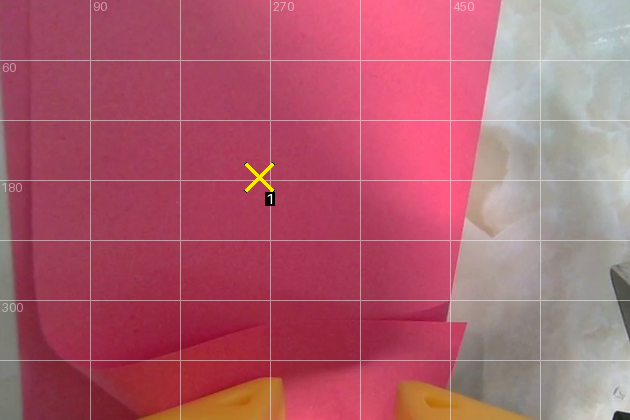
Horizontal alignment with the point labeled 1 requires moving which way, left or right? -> That's left.
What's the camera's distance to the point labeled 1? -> The camera is 0.081 m from the point labeled 1.
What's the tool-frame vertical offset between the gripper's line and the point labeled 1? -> 0.048 m up in the wrist view.
